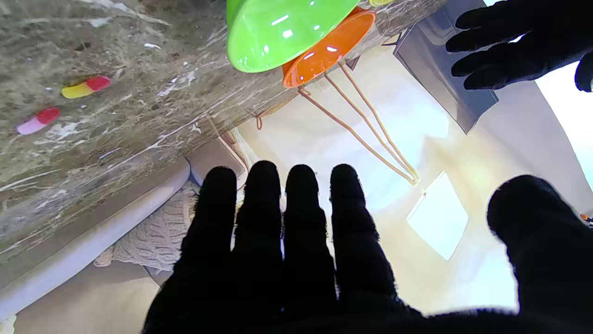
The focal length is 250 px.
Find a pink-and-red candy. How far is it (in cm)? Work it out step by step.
Location: (36, 120)
Opposite edges: (19, 134), (57, 109)
Apparent size = √((57 − 19)² + (134 − 109)²) = 45 px
Real size ≈ 3.5 cm
Distance from the camera = focal length × real size / apparent size = 250 × 3.5 / 45 = 19.4 cm
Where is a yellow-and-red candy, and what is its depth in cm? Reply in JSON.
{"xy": [86, 86], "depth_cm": 19.5}
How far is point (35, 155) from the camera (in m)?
0.231
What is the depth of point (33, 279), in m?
0.422
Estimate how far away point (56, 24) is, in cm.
13.8
